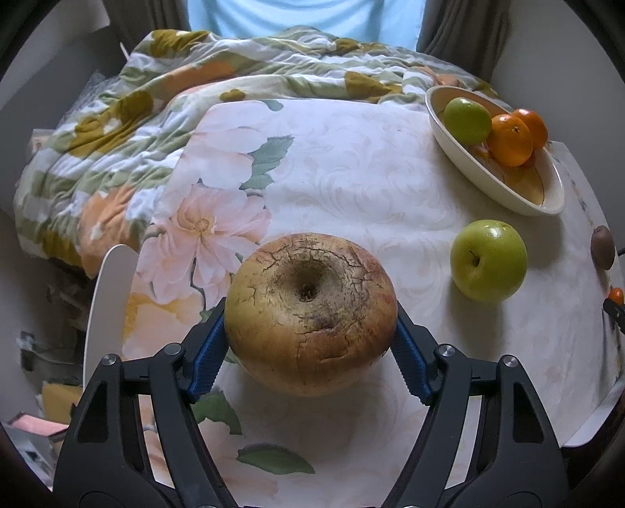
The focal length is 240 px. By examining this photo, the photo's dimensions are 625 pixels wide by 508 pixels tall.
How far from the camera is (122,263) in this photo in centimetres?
11.8

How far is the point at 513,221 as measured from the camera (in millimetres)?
167

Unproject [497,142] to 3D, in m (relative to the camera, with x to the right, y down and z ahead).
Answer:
(0.188, -0.098, 0.174)

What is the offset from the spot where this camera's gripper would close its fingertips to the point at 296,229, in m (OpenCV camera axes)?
(-0.010, -0.041, 0.028)

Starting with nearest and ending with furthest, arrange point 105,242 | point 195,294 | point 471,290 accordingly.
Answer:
point 471,290
point 195,294
point 105,242

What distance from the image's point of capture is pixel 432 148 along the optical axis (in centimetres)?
20.4

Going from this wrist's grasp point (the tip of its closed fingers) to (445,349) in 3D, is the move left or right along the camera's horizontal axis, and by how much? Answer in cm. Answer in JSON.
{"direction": "right", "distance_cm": 4.8}

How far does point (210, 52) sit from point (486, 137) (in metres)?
0.784

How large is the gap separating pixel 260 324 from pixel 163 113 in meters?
0.743

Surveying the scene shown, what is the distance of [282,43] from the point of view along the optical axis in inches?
24.30

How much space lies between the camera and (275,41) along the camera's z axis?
24.06 inches

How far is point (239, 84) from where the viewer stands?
51.5 cm

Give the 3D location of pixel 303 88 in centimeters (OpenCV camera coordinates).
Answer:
(-2.0, -39.2, 54.1)

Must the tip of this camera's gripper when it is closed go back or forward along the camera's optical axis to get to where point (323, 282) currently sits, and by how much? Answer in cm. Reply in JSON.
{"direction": "back", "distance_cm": 4.7}

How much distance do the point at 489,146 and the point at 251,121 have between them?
9.88 inches

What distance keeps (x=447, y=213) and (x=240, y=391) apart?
0.617ft

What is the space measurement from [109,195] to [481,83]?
142.7 centimetres

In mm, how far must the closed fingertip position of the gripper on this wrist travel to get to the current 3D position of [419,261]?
77

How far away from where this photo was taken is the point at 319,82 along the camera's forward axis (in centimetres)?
54.3

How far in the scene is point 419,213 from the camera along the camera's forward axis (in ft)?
0.546

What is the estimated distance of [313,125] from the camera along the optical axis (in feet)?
0.700

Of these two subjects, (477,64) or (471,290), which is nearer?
(471,290)

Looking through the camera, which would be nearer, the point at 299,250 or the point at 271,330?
the point at 271,330

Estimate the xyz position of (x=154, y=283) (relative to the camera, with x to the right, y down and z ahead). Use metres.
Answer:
(-0.105, 0.029, 0.135)

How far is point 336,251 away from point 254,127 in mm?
175

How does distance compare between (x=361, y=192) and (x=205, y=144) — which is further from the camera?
(x=205, y=144)

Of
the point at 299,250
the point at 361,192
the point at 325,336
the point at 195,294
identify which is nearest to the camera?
the point at 325,336
